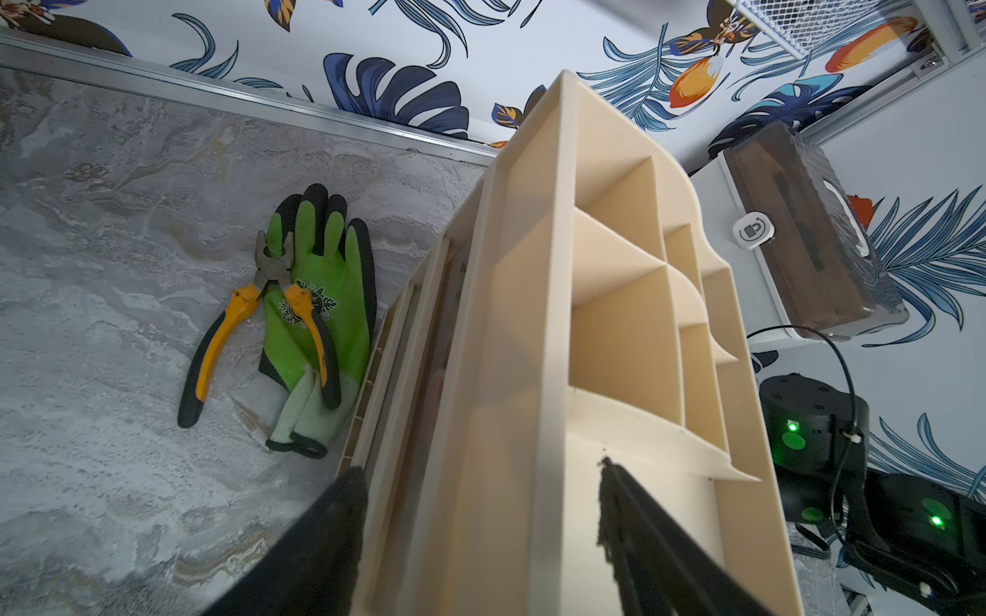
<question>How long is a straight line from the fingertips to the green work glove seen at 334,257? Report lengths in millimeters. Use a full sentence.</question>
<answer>Measured from the fingertips, the green work glove seen at 334,257 is 297 millimeters away.</answer>
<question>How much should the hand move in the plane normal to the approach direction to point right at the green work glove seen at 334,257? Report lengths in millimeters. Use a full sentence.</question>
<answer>The sideways and vertical offset from the gripper's axis to the green work glove seen at 334,257 is 148 millimeters to the left and 37 millimeters down.</answer>
